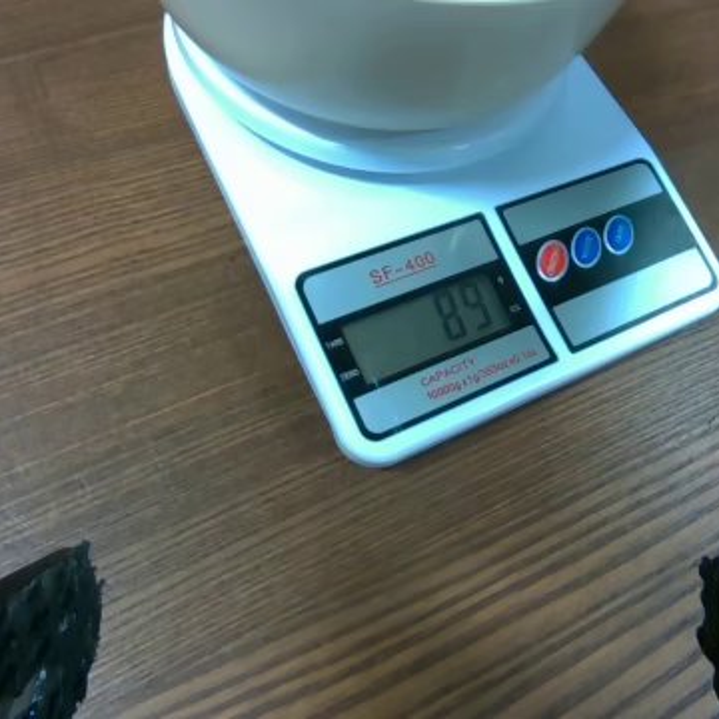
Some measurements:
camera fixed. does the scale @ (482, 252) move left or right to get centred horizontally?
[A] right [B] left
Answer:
B
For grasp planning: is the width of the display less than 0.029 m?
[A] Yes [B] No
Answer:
A
